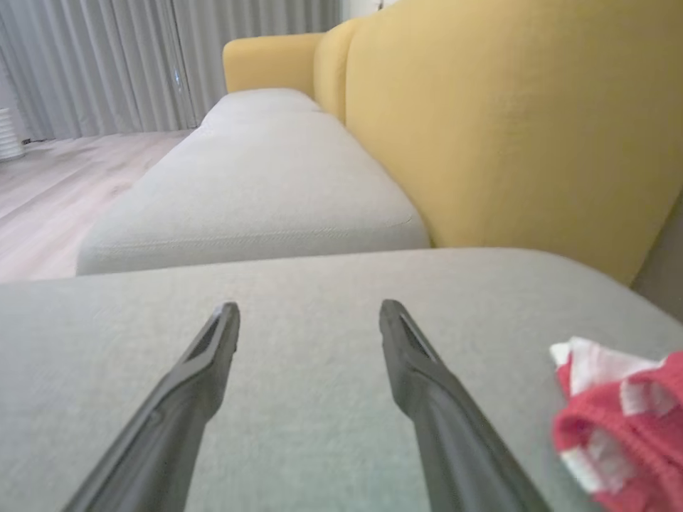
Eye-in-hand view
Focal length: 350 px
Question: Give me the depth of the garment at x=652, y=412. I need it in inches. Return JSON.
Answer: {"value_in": 7.1}

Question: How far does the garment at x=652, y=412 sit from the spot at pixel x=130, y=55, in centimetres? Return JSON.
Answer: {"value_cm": 384.6}

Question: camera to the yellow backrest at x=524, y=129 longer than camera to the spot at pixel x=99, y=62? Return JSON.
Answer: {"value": false}

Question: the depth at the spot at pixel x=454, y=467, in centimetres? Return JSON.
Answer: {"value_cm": 6.2}

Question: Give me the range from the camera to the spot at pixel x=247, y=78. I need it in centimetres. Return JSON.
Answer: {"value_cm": 250.0}

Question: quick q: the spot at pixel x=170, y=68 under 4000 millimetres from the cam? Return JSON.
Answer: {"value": true}

